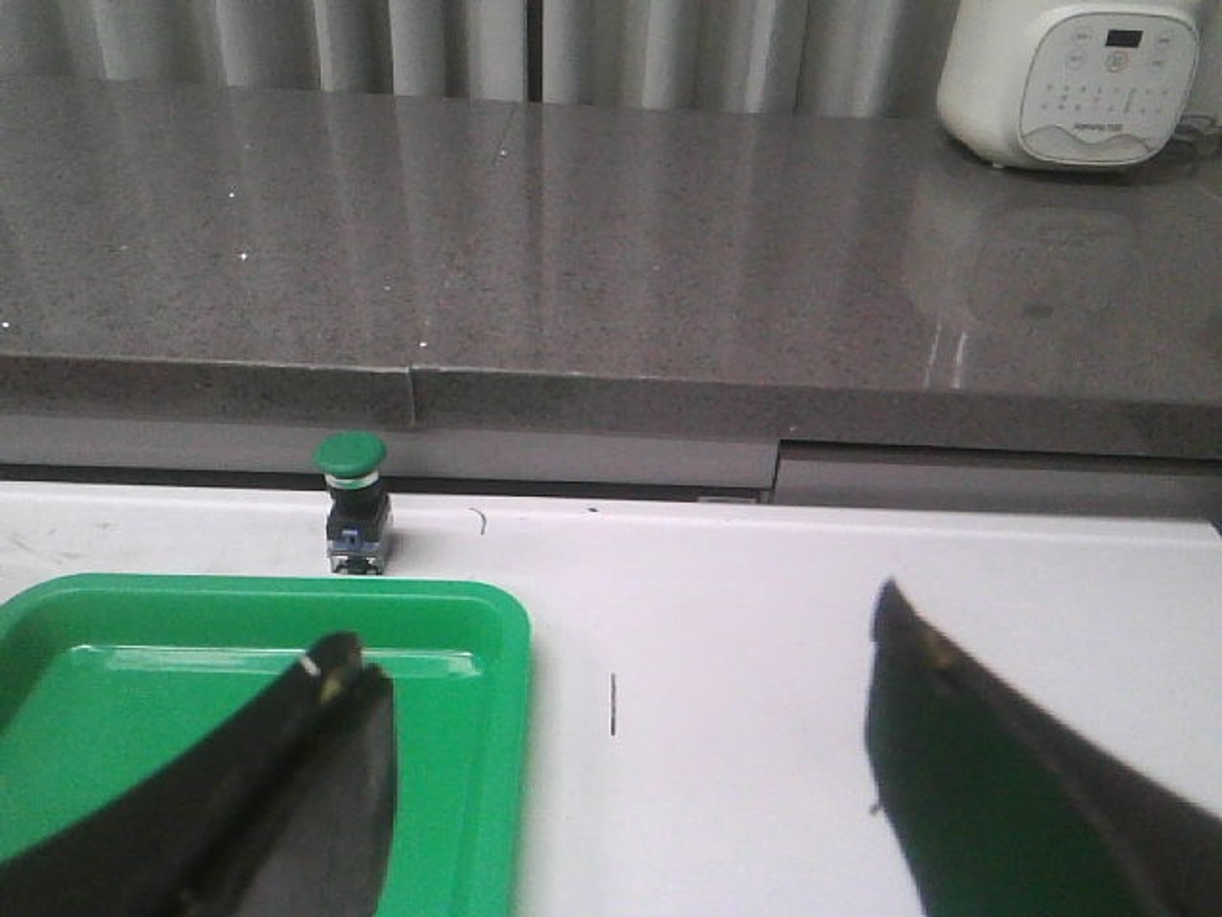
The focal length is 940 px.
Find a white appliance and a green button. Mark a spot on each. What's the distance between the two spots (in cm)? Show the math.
White appliance: pixel (1054, 85), depth ≈ 84.9 cm
Green button: pixel (350, 453), depth ≈ 51.0 cm
Gap across the image ≈ 62.9 cm
Depth gap = 84.9 - 51.0 = 33.9 cm
Straight-line distance = √(gap across the image² + depth gap²) = √(62.9² + 33.9²) = 71.5 cm
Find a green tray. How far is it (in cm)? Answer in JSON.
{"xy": [121, 667], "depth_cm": 47.1}
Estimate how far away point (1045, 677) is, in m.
0.495
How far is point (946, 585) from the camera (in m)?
0.551
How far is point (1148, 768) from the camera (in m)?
0.449
